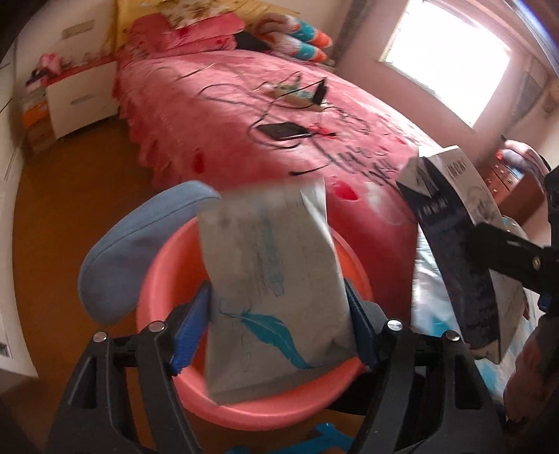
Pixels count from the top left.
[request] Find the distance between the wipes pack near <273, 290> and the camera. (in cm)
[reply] Approximately 9.0 cm
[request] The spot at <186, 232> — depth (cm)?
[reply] Approximately 18.2 cm
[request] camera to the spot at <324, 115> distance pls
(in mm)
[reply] Approximately 597 mm
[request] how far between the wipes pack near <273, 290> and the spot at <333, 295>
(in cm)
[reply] Approximately 2.6 cm
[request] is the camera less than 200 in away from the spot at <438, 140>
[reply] Yes
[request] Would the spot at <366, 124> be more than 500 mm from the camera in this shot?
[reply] Yes
